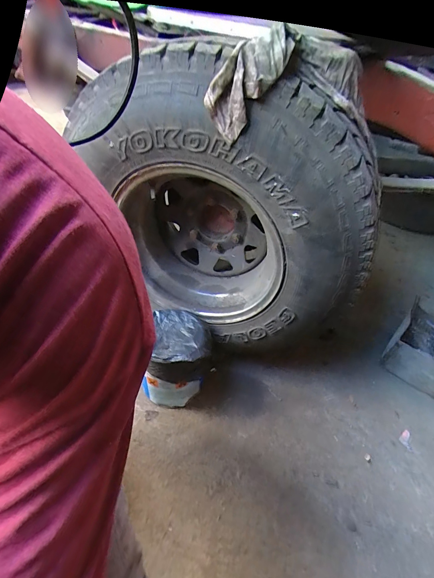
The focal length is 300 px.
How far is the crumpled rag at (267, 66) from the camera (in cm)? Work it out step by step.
Edges: (204, 96), (360, 96)
True size ≈ 22.3 cm
Size in pixels = 360 − 204 = 156 px
Depth = focal length × true size ÷ size in pixels = 300 × 22.3 ÷ 156 = 42.9 cm
